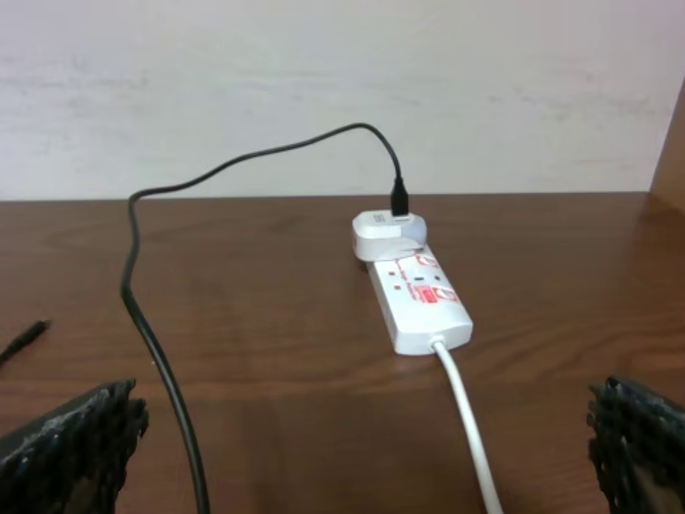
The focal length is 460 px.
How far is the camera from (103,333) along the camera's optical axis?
1.220ft

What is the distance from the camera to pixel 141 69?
52.5 cm

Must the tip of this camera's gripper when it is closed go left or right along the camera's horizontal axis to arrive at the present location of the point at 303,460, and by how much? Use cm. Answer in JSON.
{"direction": "left", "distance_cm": 2.5}

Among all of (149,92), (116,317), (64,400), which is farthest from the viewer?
(149,92)

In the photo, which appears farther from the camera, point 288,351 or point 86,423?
point 288,351

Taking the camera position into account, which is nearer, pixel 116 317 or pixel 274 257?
pixel 116 317

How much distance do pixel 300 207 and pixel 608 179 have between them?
45.8cm

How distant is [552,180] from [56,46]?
2.120 ft

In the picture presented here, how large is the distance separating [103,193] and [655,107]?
0.746m

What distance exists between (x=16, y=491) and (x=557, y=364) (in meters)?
0.351

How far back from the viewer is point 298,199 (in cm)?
60.7

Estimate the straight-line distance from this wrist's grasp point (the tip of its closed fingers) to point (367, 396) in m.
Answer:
0.230

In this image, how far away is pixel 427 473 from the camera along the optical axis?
0.872 feet

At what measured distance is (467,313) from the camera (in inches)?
15.64

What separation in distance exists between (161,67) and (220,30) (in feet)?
0.260

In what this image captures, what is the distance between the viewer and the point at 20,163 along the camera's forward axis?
1.832 feet

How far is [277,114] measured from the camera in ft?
1.865

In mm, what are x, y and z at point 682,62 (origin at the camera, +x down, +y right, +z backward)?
(-259, 452, -596)

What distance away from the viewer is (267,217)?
0.559 m

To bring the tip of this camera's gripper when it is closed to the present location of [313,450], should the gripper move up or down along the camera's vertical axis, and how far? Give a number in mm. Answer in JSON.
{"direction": "down", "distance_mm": 82}

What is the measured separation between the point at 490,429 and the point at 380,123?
16.15 inches

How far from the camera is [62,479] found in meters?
0.073

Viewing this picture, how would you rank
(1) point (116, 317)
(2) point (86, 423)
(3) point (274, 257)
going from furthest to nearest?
(3) point (274, 257), (1) point (116, 317), (2) point (86, 423)

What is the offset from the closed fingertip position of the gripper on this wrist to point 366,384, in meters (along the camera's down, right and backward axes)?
(0.055, 0.015, -0.231)

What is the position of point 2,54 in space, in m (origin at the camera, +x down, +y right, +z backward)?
(-0.218, -0.367, -0.503)

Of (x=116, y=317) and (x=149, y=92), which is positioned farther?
(x=149, y=92)

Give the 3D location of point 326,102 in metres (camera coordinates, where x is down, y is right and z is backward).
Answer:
(-0.190, -0.020, -0.568)
